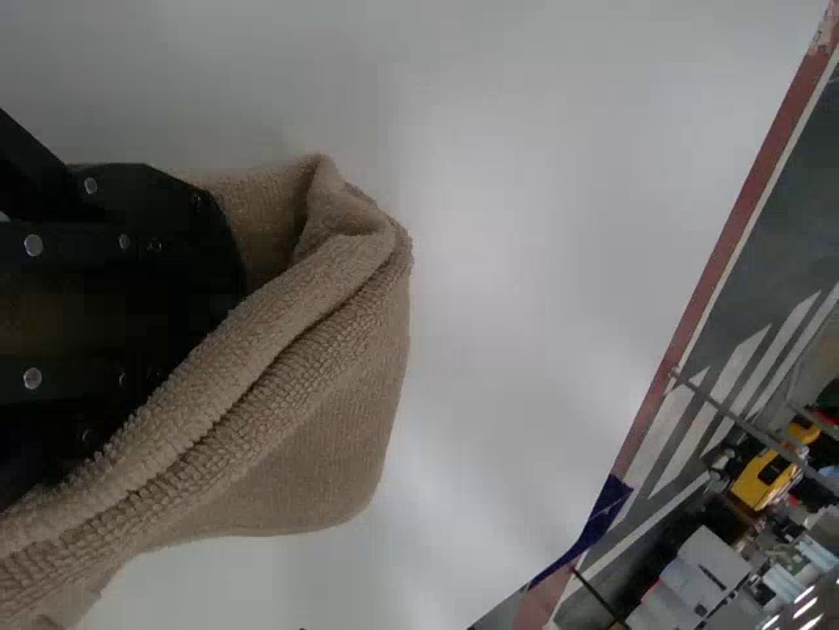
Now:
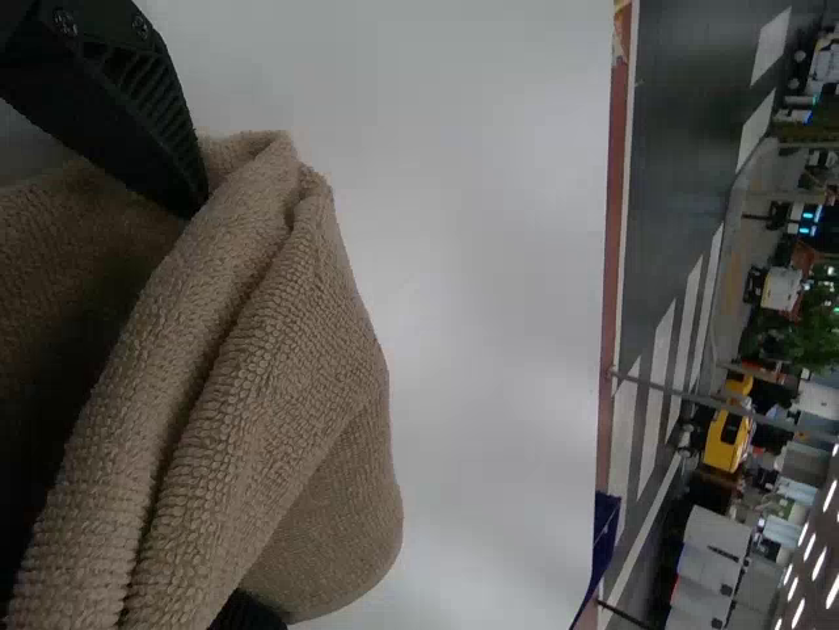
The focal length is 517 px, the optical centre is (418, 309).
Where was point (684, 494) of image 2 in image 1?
[698, 511]
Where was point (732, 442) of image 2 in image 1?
[768, 483]
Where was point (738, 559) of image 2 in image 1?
[725, 589]
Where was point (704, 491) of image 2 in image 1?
[719, 516]
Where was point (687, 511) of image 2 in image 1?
[693, 528]
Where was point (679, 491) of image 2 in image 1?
[694, 507]
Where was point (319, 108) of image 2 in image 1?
[496, 60]
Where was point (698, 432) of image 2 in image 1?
[737, 460]
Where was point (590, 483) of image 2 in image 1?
[608, 465]
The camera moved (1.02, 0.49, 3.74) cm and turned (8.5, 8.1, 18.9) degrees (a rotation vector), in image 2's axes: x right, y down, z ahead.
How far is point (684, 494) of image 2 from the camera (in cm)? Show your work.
Match in image 1: (698, 511)
Lens distortion: small
With the camera's turn undone = (698, 511) rotated by (-8.5, -8.1, -18.9) degrees = (683, 494)
Disparity in x = 683 - 684 = -1 px, too small to triangulate
Estimated depth ≈ 787.4 cm
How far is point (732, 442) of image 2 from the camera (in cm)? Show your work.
Match in image 1: (768, 483)
Lens distortion: small
With the camera's turn undone = (768, 483) rotated by (-8.5, -8.1, -18.9) degrees = (730, 443)
Disparity in x = 730 - 732 = -2 px, too small to triangulate
Estimated depth ≈ 639.7 cm
